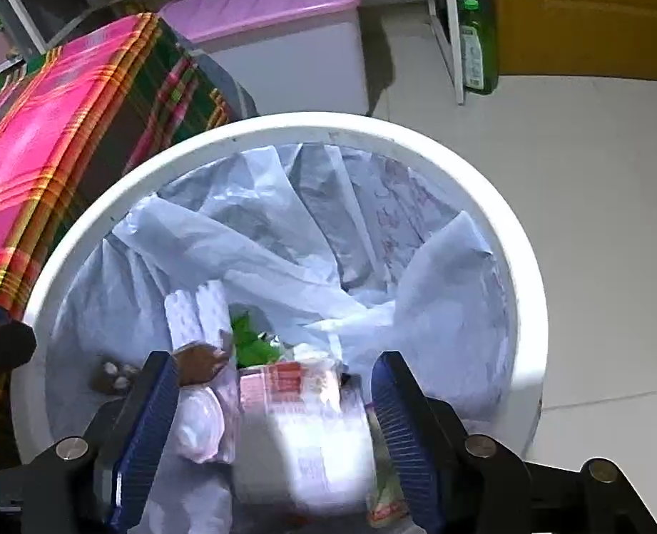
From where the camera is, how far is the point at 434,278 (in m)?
0.23

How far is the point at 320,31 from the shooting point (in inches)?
31.29

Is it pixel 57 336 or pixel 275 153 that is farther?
pixel 275 153

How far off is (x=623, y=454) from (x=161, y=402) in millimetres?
672

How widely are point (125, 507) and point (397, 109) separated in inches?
41.71

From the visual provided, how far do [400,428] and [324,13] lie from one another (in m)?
0.85

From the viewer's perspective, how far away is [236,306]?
30.5 centimetres

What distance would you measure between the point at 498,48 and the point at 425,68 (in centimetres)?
22.3

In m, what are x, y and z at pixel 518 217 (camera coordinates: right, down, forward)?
(0.359, -0.088, 0.765)

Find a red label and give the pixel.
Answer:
[311,438]

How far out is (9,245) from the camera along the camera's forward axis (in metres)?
0.19

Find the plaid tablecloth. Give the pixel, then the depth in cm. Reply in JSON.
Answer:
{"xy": [4, 202], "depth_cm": 21.9}

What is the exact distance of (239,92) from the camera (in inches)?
20.62

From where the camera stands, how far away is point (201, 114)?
443mm

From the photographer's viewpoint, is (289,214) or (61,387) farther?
(289,214)

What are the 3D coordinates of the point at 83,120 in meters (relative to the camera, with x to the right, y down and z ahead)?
(-0.170, -0.104, 0.262)

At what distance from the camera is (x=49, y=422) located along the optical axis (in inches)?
6.45

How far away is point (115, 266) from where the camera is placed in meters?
0.23

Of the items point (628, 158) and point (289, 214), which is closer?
point (289, 214)
